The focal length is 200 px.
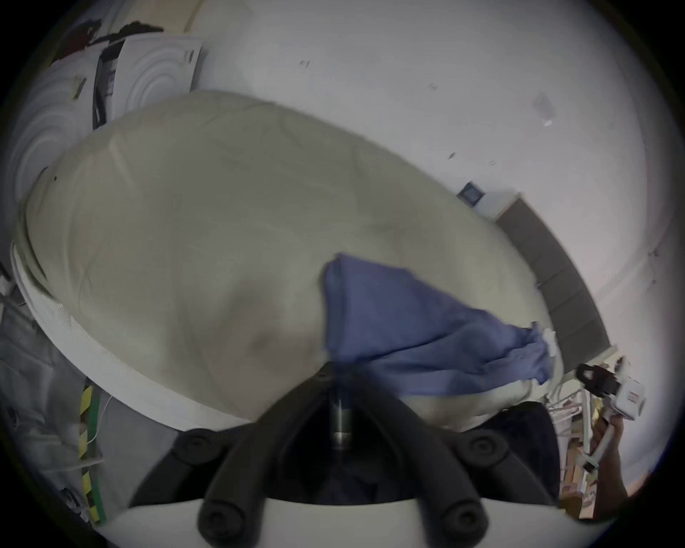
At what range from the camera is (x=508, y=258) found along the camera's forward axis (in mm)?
834

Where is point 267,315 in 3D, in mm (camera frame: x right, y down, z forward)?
(-75, 41, 189)

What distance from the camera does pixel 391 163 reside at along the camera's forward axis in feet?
2.459

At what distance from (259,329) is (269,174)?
279mm

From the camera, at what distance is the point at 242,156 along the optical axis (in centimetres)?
32.2

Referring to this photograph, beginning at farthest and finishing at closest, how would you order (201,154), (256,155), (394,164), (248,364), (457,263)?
(394,164) > (457,263) > (256,155) > (201,154) > (248,364)

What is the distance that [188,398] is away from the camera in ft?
0.435

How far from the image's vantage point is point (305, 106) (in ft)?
2.699

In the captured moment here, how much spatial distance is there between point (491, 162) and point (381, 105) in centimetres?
78.5

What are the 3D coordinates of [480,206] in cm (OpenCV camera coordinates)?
(99.9, -50.1, 120.4)

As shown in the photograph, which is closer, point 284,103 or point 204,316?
point 204,316

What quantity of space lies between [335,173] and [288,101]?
830 mm

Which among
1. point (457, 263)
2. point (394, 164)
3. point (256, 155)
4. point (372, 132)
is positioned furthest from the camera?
point (372, 132)

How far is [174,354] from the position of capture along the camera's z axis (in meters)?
0.131

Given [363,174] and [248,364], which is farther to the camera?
[363,174]

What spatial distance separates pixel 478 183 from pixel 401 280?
1326 millimetres

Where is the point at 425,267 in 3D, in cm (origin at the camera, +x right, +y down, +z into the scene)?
(15.7, -1.5, 36.6)

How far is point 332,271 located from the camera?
0.247 m

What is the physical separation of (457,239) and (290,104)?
3.438 ft

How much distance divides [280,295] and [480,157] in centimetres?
141.3

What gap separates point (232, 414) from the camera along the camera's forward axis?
0.132 metres

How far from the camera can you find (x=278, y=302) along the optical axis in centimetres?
20.3

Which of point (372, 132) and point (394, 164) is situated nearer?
point (394, 164)
